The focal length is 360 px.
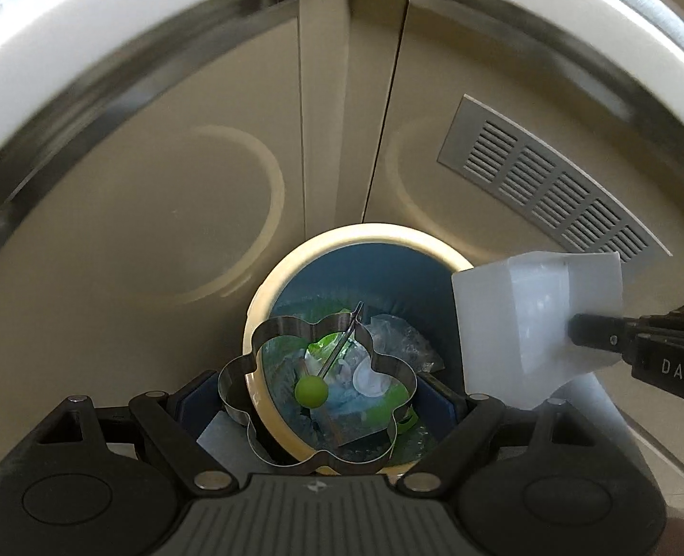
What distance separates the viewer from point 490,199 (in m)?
0.344

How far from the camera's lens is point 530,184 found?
29.5cm

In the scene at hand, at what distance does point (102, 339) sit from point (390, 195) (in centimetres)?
36.6

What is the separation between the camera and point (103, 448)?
0.060 meters

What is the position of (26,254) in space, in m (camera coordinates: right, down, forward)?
(-0.165, -0.015, 0.132)

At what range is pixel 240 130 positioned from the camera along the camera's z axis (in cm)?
25.6

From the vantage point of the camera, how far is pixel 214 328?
1.314ft

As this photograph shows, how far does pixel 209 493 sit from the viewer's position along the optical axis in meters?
0.054

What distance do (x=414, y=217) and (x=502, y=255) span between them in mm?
124

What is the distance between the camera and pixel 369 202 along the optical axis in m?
0.487

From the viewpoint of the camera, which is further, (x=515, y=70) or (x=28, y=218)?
(x=515, y=70)

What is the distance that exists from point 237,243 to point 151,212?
0.134 meters

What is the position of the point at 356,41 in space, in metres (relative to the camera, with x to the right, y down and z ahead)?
(0.018, -0.237, 0.301)

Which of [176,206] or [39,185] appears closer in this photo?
[39,185]

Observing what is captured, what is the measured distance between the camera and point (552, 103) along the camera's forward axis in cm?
22.4

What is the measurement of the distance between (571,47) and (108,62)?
280 millimetres

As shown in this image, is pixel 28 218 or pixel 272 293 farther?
pixel 272 293
